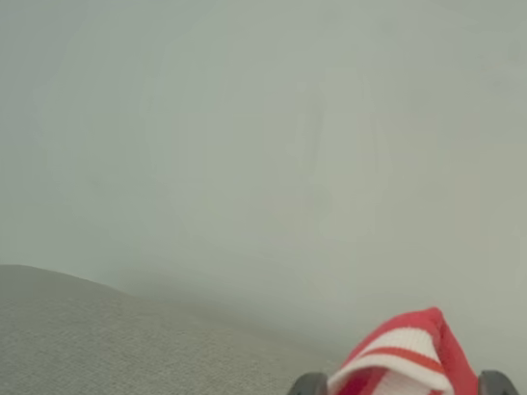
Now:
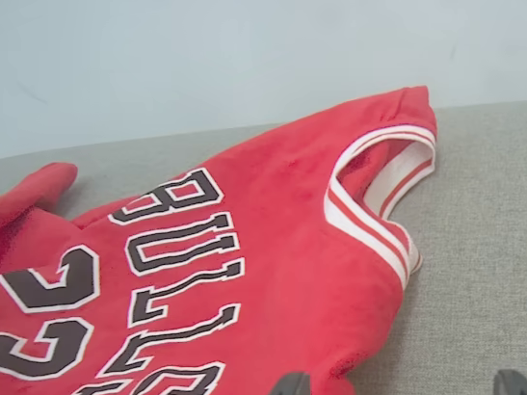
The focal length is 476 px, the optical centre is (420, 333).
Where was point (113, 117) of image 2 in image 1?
[49, 213]
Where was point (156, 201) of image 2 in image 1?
out of view
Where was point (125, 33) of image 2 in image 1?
[86, 138]
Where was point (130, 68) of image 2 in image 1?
[82, 176]
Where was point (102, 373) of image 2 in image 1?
out of view
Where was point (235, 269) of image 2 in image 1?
out of view
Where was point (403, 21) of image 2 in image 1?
[428, 267]
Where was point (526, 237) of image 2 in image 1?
out of view
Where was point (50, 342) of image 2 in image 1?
out of view
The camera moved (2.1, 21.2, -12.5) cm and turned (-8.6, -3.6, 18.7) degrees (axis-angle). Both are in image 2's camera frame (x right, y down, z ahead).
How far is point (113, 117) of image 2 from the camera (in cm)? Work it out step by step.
In image 1: (49, 213)
Lens distortion: too large to triangulate
Estimated depth ≈ 60.4 cm
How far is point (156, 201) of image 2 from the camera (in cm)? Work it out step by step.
In image 1: out of view, so can't triangulate
Estimated depth ≈ 25.3 cm
